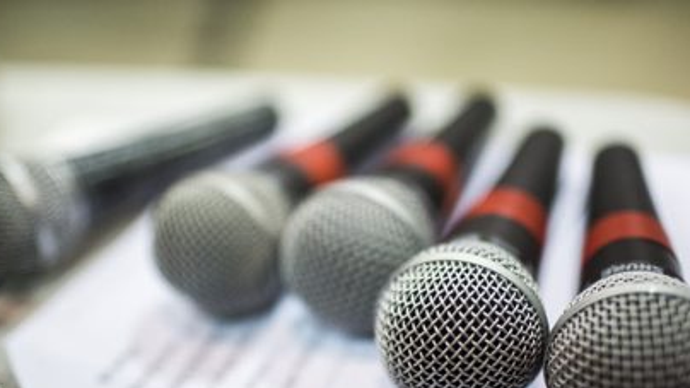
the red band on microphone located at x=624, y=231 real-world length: 25 millimeters.
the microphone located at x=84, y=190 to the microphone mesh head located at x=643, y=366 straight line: 240 millimeters.
